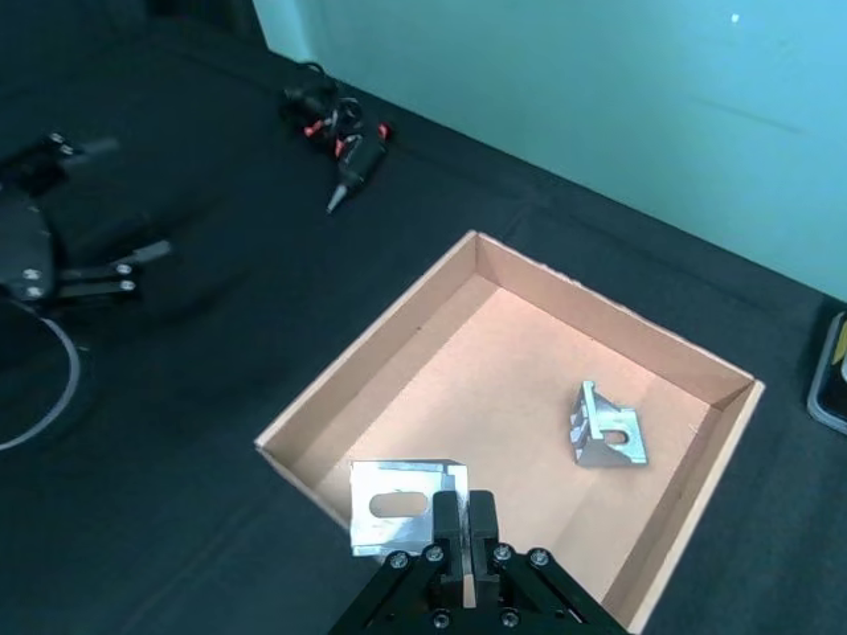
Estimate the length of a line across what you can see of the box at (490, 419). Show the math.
Physical size ~ 20.2 cm
Edges: (349, 347), (695, 525)
Apparent size = sqrt((695 - 349)**2 + (525 - 347)**2) = 389 px
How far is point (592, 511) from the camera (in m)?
0.287
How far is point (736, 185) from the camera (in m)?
0.637
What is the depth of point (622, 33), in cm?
60.6
